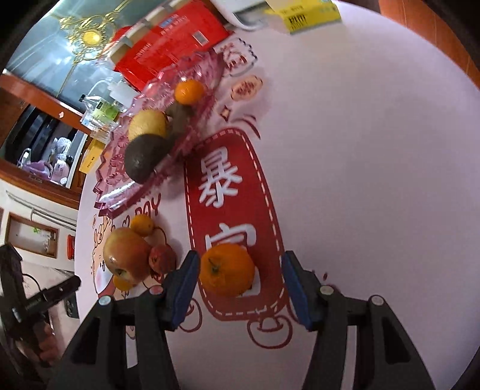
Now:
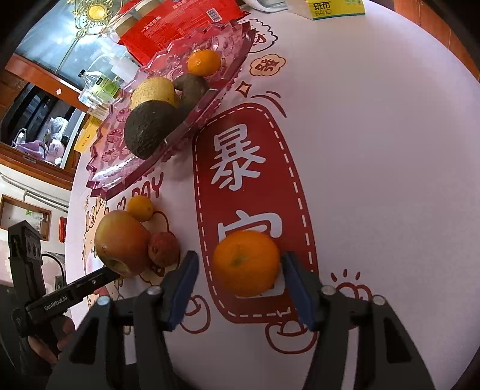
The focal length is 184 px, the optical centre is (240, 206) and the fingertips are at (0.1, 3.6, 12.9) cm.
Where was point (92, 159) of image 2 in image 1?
[98, 182]
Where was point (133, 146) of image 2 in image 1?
[132, 174]
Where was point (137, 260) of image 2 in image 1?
[140, 269]
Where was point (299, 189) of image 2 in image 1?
[270, 203]
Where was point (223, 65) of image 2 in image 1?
[205, 93]
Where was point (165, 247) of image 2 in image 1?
[162, 257]
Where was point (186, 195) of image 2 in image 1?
[179, 212]
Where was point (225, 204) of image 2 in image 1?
[210, 219]
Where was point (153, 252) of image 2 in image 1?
[152, 261]
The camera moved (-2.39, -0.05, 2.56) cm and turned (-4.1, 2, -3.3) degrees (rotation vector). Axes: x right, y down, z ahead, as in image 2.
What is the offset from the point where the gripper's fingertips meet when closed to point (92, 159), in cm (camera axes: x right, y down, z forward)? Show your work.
Same point in image 1: (98, 182)
Lens distortion: too large to triangulate
Estimated depth ≈ 19.3 cm
Right of the camera ≈ -21.1 cm
Down from the camera ≈ -6.7 cm
Offset = (right, down, depth) − fingertips = (-21.1, -6.7, 19.3) − (0.1, 3.6, 12.9) = (-21.2, -10.3, 6.4) cm
If I closed now, would that point be between the fingertips? no
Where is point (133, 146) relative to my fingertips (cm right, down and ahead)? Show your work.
Same point in image 1: (132, 174)
Lens distortion: too large to triangulate
Estimated depth ≈ 13.1 cm
Right of the camera ≈ -9.1 cm
Down from the camera ≈ -5.1 cm
Offset = (right, down, depth) − fingertips = (-9.1, -5.1, 13.1) − (0.1, 3.6, 12.9) = (-9.2, -8.7, 0.2) cm
If I closed now, would that point be between the fingertips? no
